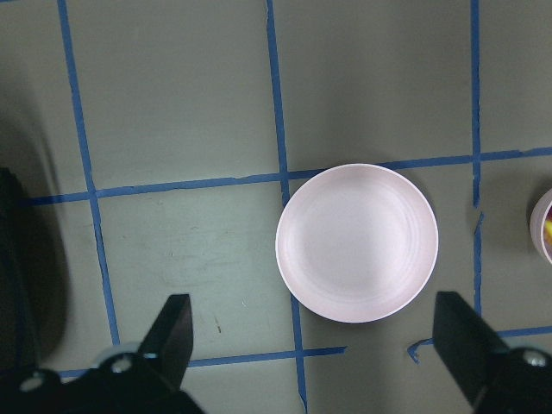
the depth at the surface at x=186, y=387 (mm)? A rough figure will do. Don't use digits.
five hundred thirty-eight millimetres
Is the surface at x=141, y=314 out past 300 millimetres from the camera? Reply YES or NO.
YES
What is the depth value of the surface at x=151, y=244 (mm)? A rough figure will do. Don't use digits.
five hundred six millimetres
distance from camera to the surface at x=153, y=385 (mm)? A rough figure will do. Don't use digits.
ninety-one millimetres
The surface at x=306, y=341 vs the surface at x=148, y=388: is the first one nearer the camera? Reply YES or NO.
NO
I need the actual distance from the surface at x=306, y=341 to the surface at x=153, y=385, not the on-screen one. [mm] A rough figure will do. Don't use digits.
four hundred sixty-four millimetres
